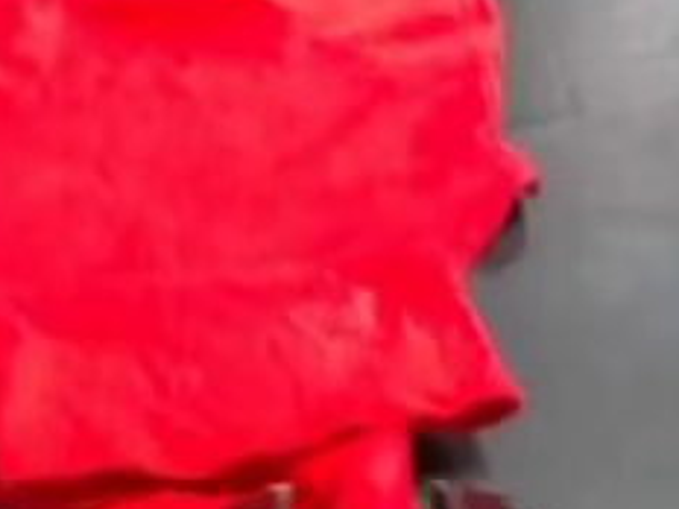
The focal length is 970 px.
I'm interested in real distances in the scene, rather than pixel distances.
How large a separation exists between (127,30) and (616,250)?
0.893 feet

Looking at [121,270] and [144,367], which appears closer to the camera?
[144,367]

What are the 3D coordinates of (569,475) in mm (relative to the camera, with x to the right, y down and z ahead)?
(68, 66, 288)

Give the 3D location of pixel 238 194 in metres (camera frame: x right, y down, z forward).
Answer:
(-0.041, -0.024, 0.385)

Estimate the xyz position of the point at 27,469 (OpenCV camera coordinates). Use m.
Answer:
(-0.086, 0.059, 0.261)

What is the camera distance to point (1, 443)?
261 millimetres

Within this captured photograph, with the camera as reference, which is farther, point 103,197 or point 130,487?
point 103,197

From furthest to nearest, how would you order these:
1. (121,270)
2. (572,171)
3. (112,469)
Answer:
(572,171), (121,270), (112,469)

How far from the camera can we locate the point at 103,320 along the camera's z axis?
0.307 m

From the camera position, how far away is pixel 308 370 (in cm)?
28.2

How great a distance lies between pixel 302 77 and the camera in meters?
0.461

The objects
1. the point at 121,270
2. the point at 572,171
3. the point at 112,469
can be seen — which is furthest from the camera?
the point at 572,171

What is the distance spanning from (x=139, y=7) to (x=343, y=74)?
12.3 centimetres

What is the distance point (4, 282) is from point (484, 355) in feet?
0.552

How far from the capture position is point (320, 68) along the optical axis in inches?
18.36

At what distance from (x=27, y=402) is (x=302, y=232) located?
0.421 feet

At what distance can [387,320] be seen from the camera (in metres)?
0.296

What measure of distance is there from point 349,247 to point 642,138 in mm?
166

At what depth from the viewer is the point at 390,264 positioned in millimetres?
336

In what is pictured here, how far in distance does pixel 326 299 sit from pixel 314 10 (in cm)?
26.6

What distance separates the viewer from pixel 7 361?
28.8 centimetres

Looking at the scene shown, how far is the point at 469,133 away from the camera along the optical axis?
416 mm
